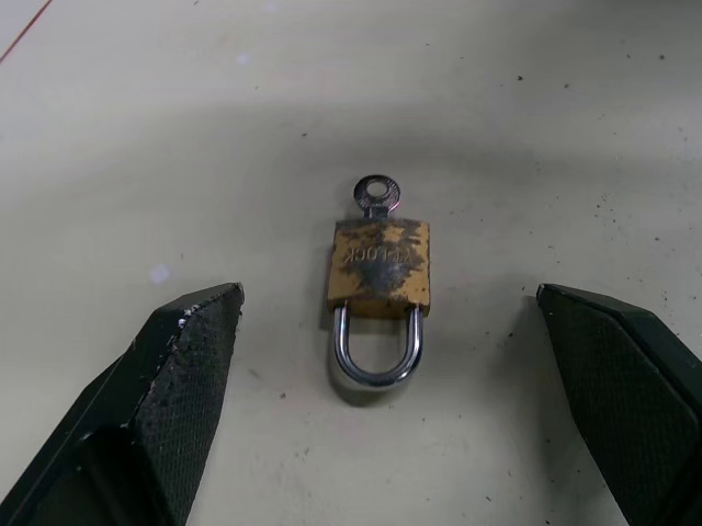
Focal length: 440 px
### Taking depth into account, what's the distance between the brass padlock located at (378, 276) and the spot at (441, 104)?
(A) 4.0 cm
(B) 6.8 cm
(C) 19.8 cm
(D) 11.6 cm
(B)

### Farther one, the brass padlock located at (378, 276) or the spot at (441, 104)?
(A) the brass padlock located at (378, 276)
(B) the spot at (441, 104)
(B)

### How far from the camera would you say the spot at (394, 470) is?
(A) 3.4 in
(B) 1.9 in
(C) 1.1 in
(A)

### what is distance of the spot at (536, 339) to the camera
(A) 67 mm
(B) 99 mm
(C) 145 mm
(B)

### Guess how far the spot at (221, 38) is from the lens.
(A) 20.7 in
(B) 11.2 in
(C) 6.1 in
(C)

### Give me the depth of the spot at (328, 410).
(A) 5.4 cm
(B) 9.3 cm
(B)

